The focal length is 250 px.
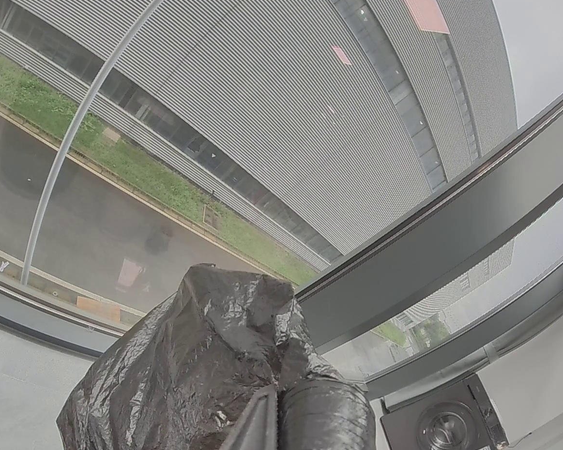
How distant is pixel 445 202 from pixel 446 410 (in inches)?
66.27

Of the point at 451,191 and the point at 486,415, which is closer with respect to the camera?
the point at 451,191

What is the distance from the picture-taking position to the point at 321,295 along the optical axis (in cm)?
62.4

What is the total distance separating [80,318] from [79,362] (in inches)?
4.85

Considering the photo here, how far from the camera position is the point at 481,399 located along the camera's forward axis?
1.123 meters

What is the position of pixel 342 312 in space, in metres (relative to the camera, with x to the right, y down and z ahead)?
(0.146, 0.205, 0.559)

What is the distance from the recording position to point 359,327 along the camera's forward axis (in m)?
0.524

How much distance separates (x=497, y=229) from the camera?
42.5 cm

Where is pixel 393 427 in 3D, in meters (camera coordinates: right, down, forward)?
(0.857, 1.474, 1.392)

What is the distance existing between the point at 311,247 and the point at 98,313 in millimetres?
606

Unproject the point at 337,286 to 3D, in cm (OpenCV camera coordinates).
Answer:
(14.2, 15.3, 60.7)

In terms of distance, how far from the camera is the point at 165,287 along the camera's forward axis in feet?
1.895

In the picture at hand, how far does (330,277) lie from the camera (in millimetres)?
635

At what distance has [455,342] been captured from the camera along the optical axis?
4.497 ft

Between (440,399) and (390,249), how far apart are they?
63.86 inches

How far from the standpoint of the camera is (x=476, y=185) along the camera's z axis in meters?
0.493

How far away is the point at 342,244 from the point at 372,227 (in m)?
0.087

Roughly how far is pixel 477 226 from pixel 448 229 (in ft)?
0.215

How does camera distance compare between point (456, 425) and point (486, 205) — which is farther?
point (456, 425)

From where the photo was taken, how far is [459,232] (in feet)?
1.557

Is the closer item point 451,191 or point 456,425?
point 451,191
